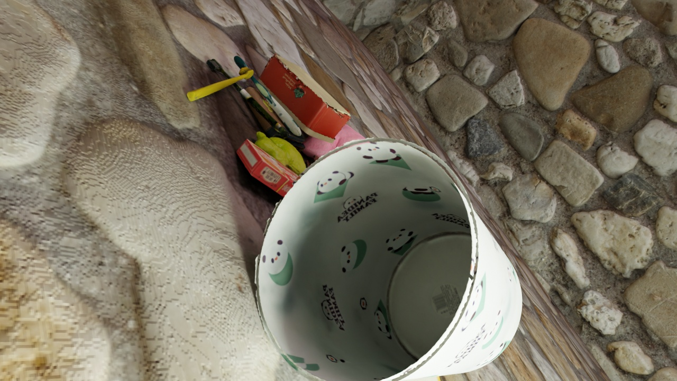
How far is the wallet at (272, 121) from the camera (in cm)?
82.3
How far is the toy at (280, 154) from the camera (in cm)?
74.5
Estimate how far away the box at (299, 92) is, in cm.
84.3
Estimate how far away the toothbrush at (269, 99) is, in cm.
81.2
